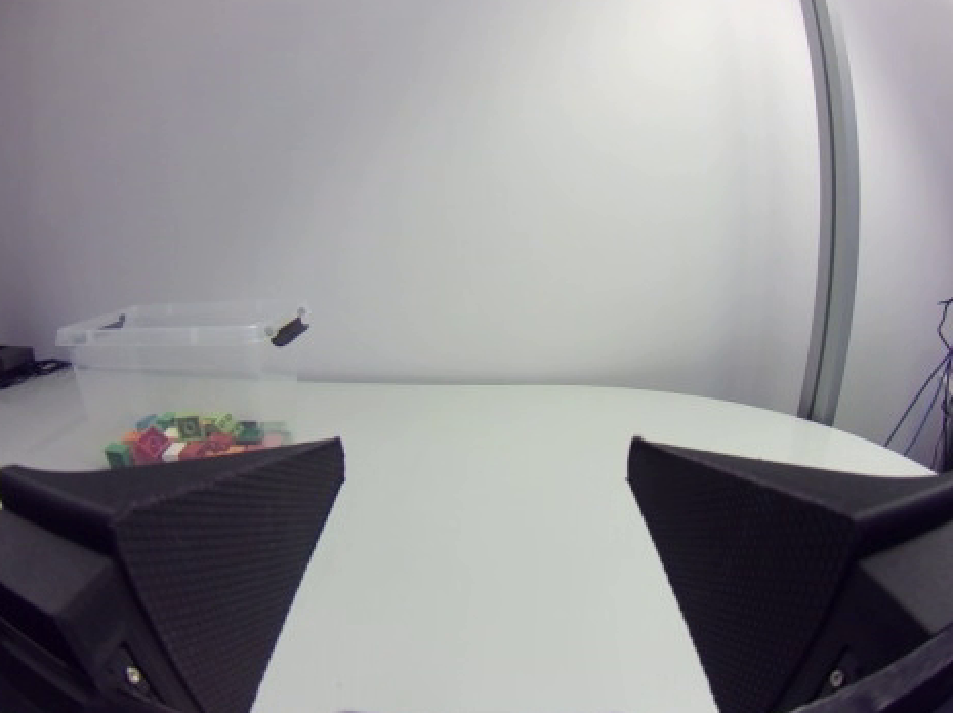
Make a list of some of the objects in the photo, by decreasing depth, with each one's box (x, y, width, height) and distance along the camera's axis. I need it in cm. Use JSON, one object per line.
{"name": "colorful toy block", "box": [236, 420, 28, 25], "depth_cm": 40.8}
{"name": "colorful toy block", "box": [176, 414, 29, 27], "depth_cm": 39.9}
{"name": "clear plastic bin", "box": [55, 301, 248, 137], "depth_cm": 36.8}

